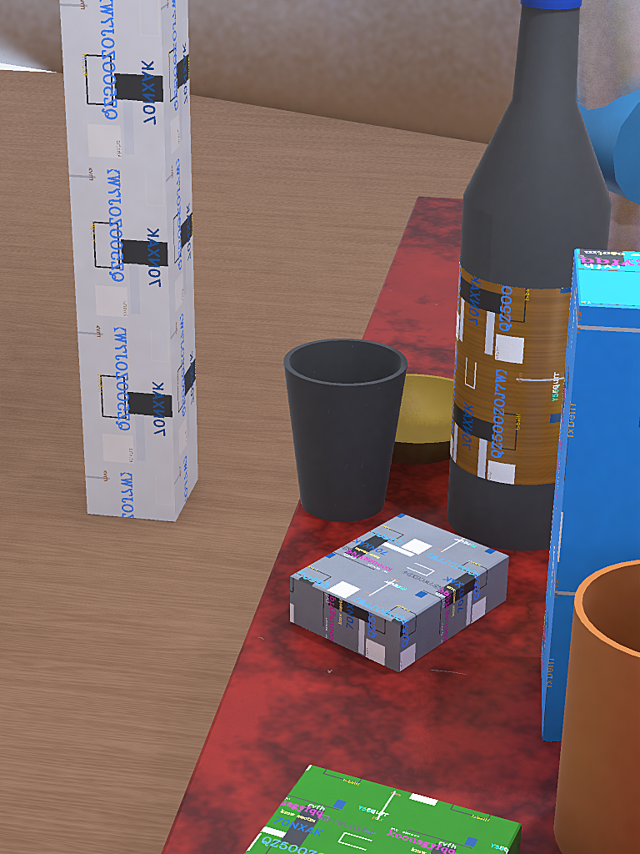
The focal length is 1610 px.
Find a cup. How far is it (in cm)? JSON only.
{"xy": [344, 424], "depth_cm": 86.6}
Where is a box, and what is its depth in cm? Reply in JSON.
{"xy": [398, 590], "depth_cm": 77.8}
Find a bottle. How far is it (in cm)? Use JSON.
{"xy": [522, 289], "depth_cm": 81.0}
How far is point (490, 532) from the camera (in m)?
0.872
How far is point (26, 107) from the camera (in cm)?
490.4
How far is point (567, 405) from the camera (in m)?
0.667
